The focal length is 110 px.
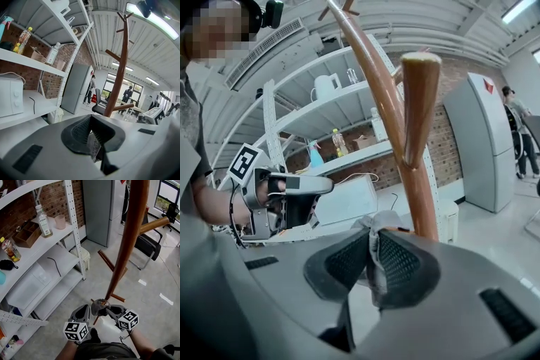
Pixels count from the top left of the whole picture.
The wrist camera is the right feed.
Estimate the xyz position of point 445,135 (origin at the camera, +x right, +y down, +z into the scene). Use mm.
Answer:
(1068, -565, 1024)

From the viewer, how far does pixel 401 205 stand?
64.5 centimetres

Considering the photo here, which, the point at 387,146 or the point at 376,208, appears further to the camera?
the point at 376,208

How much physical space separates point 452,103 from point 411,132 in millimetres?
1477

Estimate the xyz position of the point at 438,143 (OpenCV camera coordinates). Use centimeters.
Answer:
(97.8, -46.8, 106.3)

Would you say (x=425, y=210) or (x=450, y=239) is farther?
(x=450, y=239)

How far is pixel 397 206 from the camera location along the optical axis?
2.166ft

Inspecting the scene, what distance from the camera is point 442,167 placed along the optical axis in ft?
3.640

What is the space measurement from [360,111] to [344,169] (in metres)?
0.672

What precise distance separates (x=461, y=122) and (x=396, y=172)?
0.980 m

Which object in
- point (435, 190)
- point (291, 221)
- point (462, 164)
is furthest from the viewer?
point (462, 164)

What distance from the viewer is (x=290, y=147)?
3.661 feet

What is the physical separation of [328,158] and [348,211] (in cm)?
38.3

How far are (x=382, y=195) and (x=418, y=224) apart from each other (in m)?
0.901

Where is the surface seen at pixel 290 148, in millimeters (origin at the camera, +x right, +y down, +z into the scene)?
(-855, -370, 1162)

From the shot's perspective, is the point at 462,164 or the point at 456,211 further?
the point at 462,164

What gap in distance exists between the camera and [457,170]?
3.492ft

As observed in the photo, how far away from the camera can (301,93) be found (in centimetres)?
83.9

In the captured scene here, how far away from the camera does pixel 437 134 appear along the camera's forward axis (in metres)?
1.048

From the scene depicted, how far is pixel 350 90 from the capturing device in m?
0.538

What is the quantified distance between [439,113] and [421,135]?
1573mm

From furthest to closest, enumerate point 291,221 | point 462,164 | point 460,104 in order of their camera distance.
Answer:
point 462,164 > point 460,104 > point 291,221

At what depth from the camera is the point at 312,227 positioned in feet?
2.573
